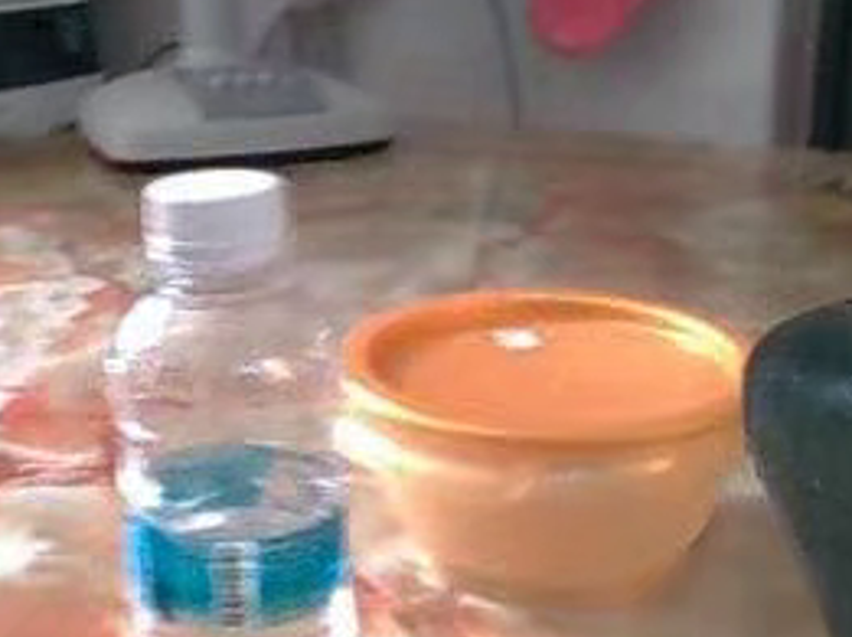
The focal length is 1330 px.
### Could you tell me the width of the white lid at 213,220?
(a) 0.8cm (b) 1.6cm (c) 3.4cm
c

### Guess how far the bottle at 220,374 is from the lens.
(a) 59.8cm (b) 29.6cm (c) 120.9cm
b

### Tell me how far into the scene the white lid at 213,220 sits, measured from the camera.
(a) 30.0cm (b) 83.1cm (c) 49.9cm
a

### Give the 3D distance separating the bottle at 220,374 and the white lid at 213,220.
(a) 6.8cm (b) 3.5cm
b

